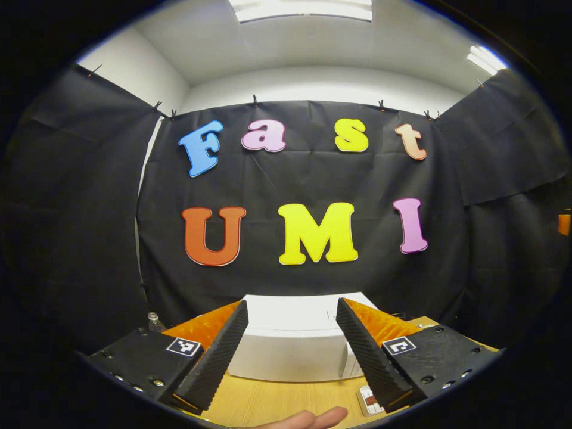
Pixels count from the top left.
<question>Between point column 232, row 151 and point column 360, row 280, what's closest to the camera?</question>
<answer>point column 360, row 280</answer>
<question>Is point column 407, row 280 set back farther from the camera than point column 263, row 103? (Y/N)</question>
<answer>N</answer>
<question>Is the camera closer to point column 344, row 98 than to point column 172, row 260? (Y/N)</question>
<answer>N</answer>
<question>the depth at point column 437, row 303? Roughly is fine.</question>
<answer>25 inches</answer>
